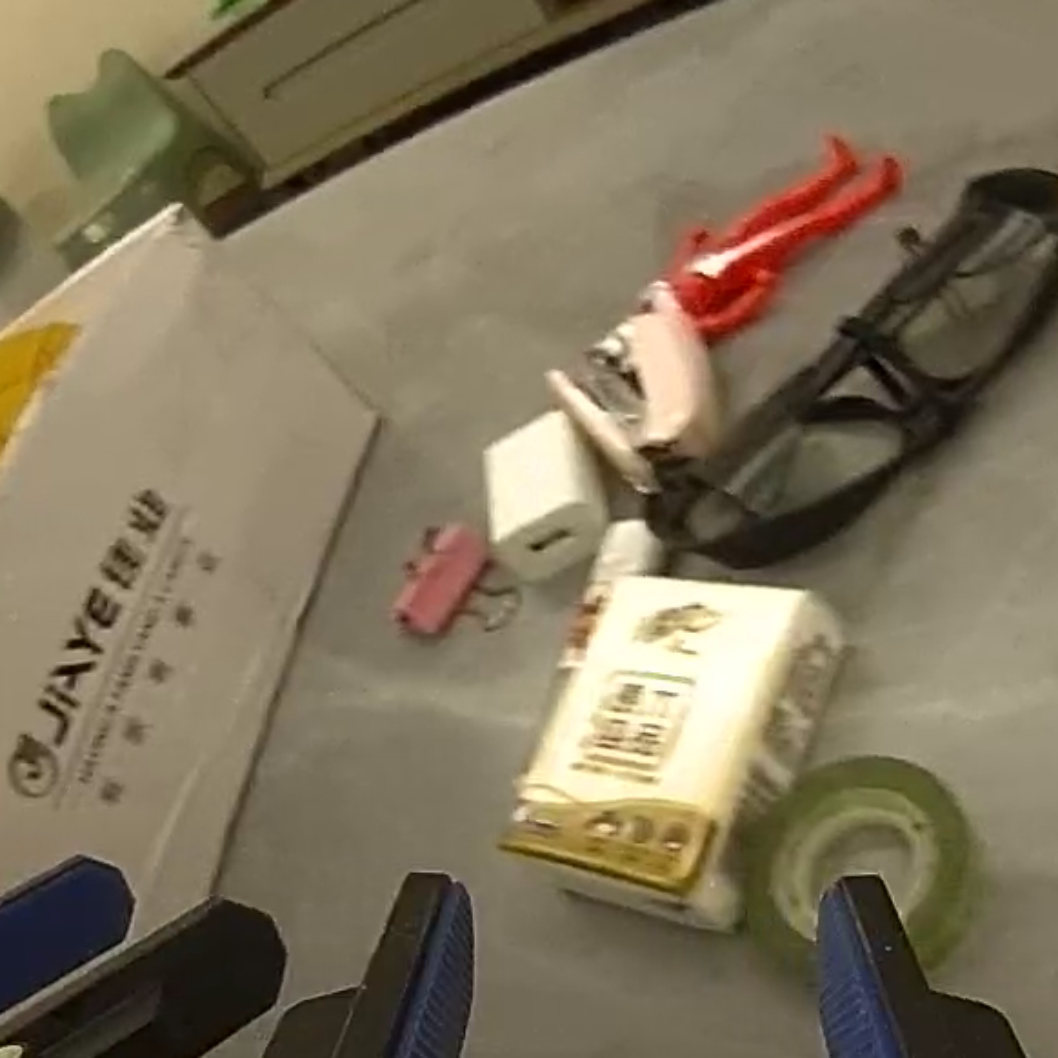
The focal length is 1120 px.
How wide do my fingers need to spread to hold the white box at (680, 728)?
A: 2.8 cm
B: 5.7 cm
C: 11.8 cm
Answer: B
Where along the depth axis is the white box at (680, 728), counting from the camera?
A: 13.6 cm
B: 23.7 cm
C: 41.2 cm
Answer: B
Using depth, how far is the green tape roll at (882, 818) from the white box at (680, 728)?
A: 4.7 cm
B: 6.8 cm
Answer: A
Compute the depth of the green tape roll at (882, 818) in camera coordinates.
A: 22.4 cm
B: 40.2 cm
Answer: A
